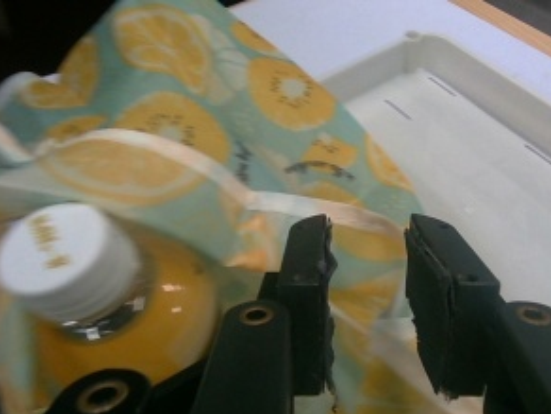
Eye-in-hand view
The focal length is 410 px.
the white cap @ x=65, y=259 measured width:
3.3 centimeters
